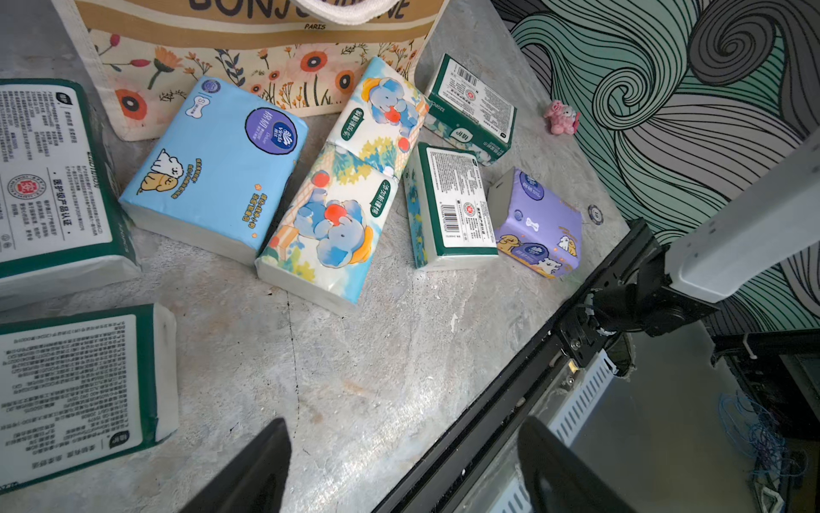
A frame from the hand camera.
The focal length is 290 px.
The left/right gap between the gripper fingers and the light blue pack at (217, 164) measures 0.160 meters to the left.
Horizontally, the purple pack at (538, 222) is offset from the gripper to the right.
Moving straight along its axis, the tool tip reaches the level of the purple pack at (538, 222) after 0.312 meters.
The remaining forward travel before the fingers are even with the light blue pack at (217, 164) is 0.192 meters.
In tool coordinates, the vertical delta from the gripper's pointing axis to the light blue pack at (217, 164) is 0.047 meters up.
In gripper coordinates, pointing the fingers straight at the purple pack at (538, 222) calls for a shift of 0.185 meters to the right and 0.044 meters down.
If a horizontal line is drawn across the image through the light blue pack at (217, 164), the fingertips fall below it.
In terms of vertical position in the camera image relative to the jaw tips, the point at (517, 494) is further down.
